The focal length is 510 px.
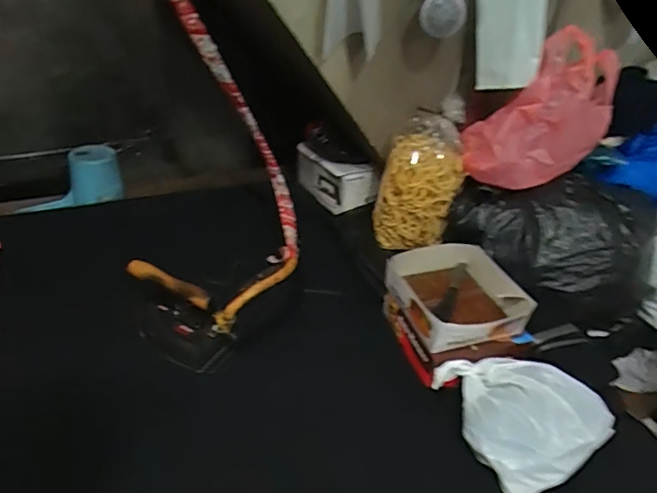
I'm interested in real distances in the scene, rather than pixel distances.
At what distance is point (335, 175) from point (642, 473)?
861 millimetres

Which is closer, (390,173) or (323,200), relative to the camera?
(390,173)

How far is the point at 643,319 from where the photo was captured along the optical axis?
109.7 cm

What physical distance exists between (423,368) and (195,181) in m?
0.838

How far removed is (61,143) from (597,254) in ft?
4.590

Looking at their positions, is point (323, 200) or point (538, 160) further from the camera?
point (323, 200)

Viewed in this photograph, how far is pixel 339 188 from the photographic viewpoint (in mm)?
1262

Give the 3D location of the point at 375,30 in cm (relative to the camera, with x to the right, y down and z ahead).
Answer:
(9.6, -43.9, 102.6)

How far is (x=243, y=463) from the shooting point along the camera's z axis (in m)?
0.871

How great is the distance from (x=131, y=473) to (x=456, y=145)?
885 mm

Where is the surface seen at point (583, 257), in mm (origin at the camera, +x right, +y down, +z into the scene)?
(478, 21, 947)

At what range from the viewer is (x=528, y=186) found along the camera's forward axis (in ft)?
3.389

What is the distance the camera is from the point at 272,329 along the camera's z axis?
3.102 ft

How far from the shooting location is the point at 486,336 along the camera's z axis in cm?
86.2

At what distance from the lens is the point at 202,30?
96.4cm

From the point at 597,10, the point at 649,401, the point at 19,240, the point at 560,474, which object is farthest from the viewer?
the point at 649,401

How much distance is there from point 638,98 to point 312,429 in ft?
3.865

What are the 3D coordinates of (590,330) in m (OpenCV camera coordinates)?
(0.536, 0.171, 1.036)

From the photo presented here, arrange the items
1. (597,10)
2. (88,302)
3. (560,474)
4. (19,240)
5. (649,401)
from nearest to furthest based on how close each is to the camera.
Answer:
(560,474) → (88,302) → (19,240) → (597,10) → (649,401)

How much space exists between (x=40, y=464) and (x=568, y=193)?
1.080 meters

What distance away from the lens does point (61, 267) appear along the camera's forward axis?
1.070 meters

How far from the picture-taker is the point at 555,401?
758 mm

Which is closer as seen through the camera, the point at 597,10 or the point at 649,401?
the point at 597,10
